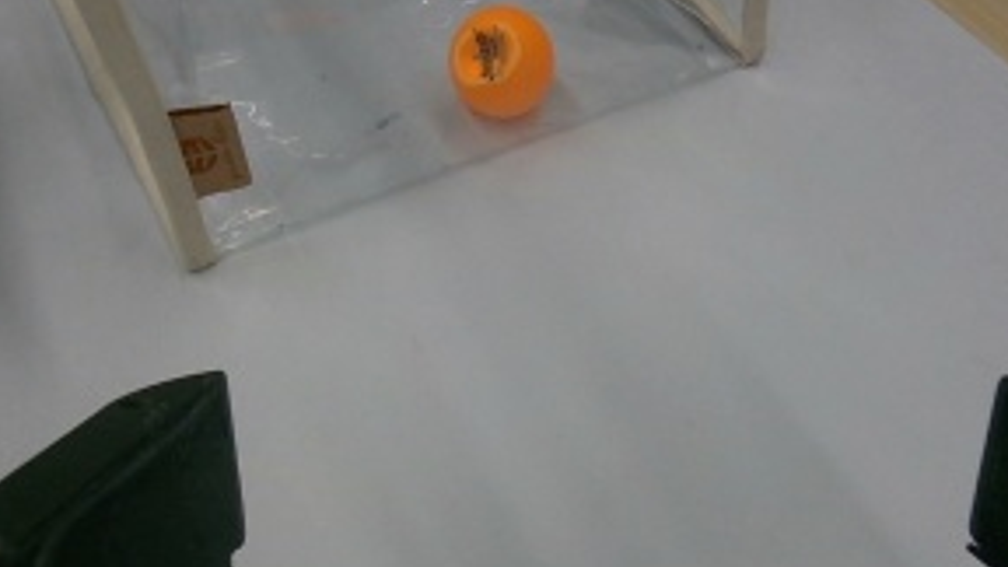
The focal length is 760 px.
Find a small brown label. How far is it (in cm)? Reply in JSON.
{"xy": [208, 148], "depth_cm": 22.7}
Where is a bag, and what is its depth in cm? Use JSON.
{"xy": [327, 54], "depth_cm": 31.8}
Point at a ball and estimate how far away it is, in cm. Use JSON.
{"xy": [502, 57], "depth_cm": 27.4}
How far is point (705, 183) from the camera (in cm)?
29.2
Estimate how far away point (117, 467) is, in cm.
6.4
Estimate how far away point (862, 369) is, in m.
0.252
